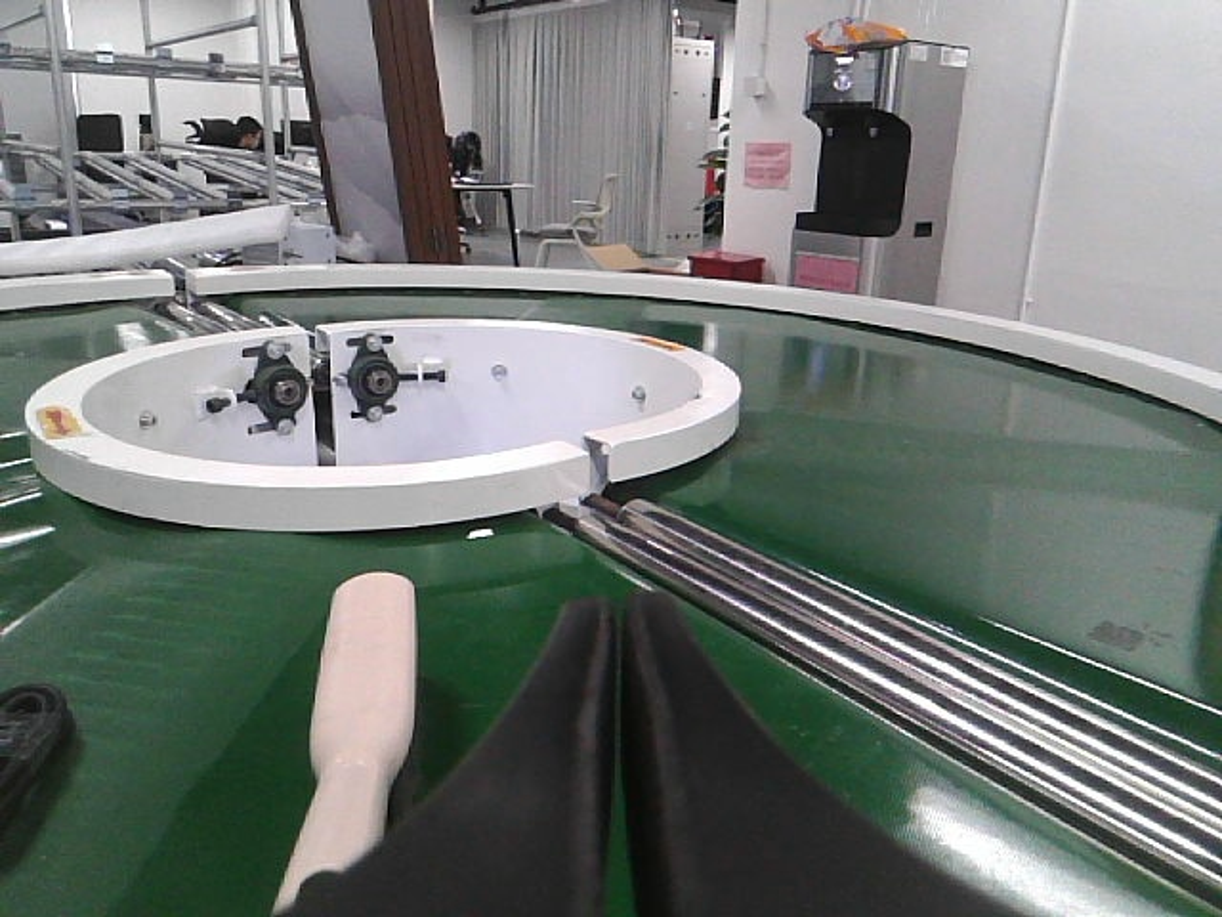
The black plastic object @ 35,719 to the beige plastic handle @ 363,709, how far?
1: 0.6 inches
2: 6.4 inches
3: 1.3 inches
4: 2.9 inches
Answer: 2
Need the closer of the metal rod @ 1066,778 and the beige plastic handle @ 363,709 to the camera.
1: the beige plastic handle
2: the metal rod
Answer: 1
